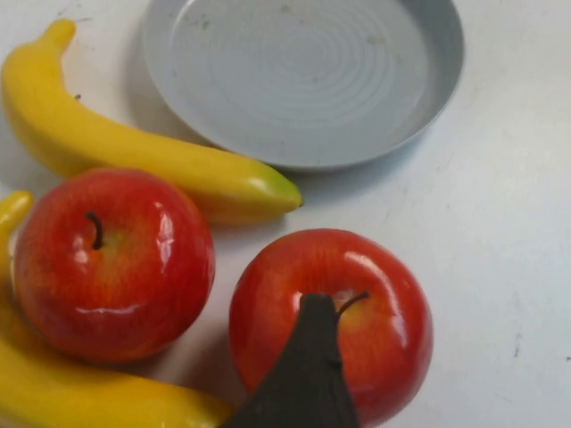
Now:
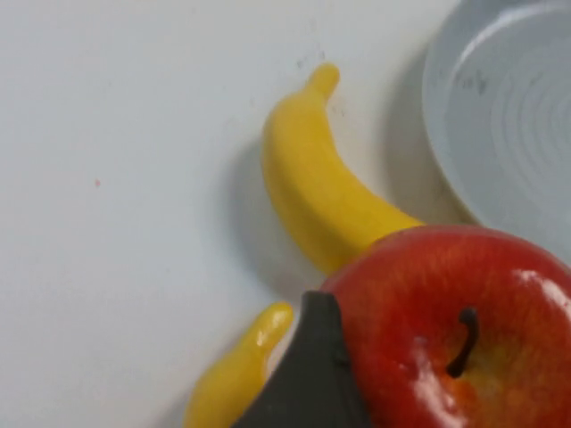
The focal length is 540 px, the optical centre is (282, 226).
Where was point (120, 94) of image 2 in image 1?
out of view
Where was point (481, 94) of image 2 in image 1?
[205, 30]
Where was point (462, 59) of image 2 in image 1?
[190, 2]
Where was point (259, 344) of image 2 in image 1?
[1, 223]
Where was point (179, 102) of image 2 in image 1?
out of view
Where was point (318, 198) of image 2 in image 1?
[45, 107]
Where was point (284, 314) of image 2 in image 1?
[26, 198]
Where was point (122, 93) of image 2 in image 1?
out of view
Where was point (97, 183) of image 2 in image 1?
out of view
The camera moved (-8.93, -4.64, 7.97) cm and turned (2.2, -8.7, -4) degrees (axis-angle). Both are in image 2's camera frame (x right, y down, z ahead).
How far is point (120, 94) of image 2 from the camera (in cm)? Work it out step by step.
Same point in image 1: out of view, so can't triangulate
Depth ≈ 30.5 cm
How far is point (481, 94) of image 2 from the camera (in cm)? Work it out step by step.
Same point in image 1: (205, 30)
Lens distortion: small
Without the rotation = (205, 30) rotated by (-2.2, 8.7, 4) degrees = (301, 53)
Parallax in x = 301 − 481 = -180 px
Pixels from centre = 301 − 282 = 19 px
Depth = (focal length × move right − pixels from centre × move ahead) / parallax = (540 × (-8.93) − 19 × 7.97) / (-180) = (-4822.2 − 151.43) / (-180) = -4973.63 / (-180) = 27.6 cm
